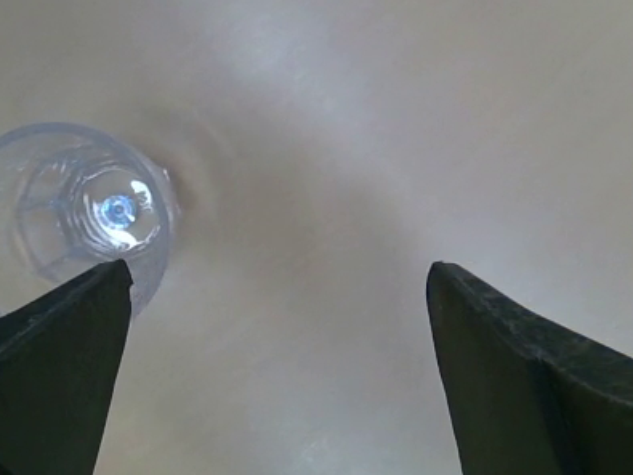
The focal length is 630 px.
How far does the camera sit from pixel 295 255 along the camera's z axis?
0.254m

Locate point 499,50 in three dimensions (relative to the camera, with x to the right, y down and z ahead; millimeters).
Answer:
(72, -74, 245)

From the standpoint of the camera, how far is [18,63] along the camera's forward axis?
9.37 inches

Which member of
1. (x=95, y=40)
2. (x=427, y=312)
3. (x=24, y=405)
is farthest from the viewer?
(x=427, y=312)

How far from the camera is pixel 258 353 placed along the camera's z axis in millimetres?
259

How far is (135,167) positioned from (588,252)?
18.6 centimetres

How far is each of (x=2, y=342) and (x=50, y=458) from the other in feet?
0.075

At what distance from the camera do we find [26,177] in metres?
0.244

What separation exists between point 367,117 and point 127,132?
9.5cm

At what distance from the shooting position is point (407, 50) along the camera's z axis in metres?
0.243

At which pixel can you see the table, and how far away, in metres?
(427, 7), 0.241 metres

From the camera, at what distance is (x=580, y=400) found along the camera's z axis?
0.239 ft

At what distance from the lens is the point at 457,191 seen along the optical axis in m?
0.252

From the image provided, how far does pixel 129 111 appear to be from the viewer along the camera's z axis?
0.243 m

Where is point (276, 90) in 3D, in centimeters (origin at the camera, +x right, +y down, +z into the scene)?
(-1.6, -5.8, 24.4)

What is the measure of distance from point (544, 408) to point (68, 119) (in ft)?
0.707

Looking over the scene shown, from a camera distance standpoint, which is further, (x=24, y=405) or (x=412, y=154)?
(x=412, y=154)

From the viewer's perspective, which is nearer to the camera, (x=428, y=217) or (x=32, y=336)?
(x=32, y=336)
